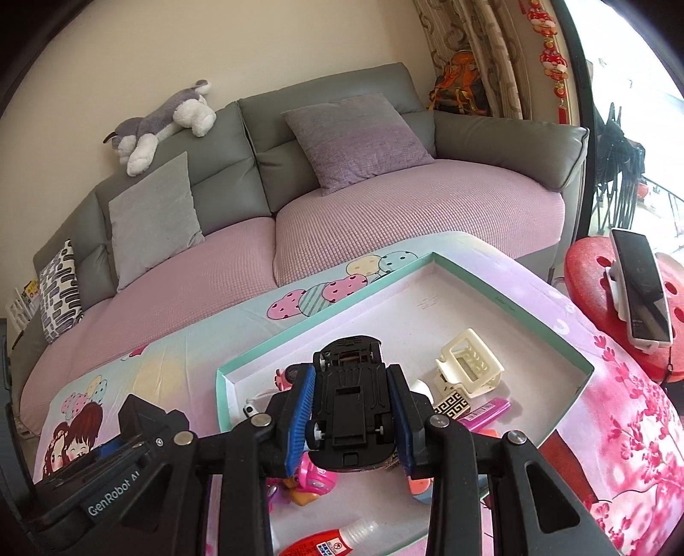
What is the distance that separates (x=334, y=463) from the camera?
8.6 centimetres

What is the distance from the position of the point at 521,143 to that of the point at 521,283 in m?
0.665

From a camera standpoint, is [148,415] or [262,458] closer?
[262,458]

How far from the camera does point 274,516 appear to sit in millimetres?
156

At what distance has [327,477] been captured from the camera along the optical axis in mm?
154

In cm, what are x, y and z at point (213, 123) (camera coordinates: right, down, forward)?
(-52.4, -70.1, 75.9)

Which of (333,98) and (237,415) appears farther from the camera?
(333,98)

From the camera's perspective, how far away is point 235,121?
0.816m

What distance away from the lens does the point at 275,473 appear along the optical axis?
6.4cm

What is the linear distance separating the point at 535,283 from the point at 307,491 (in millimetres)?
332

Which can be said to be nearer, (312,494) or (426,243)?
(312,494)

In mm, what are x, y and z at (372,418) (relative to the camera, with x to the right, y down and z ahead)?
(10, 45, 95)

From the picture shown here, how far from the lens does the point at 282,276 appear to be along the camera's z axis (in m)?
0.507

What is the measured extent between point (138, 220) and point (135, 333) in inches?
19.42

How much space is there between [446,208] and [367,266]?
0.262 meters

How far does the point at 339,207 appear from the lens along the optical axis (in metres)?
0.610

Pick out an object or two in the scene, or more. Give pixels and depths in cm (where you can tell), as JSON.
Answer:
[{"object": "black toy car turned underside-up", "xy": [349, 402], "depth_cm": 10.1}, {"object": "cream plastic clip", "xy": [468, 364], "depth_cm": 19.3}, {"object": "red-labelled glue bottle", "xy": [338, 543]}]

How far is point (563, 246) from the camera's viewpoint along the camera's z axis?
0.637 meters
